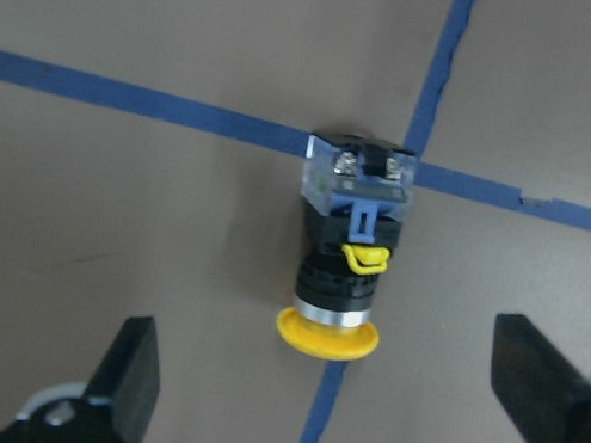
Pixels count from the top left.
What's the depth of pixel 500,1 in this frame, in mm? Just the number.
212
What's the distance between pixel 493,203 and pixel 496,81, in mm? Just the number.
50
What is the distance between the camera and pixel 496,81, in mm? Just the number.
221
Is it more than 500 millimetres from the camera to pixel 149,182? Yes or no?
no
